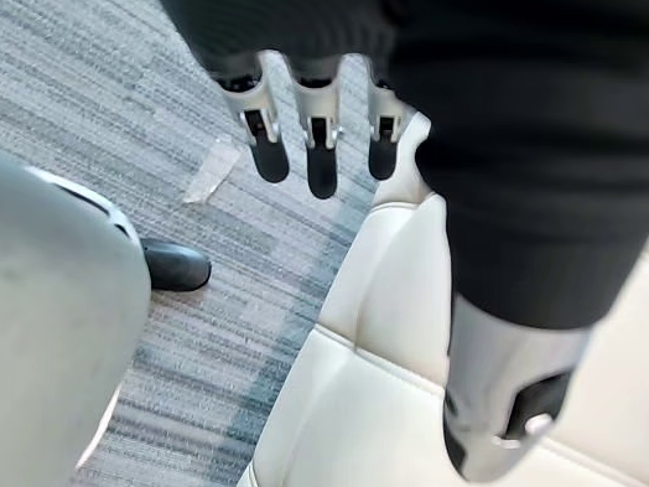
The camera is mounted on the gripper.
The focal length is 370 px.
Would the striped carpet at (103, 93) be farther from the viewpoint than point (229, 1)? (yes/no)
yes

What's the range from the camera to point (269, 140)?
about 16 centimetres

How far from the camera would you say point (505, 61) is?
about 5 centimetres

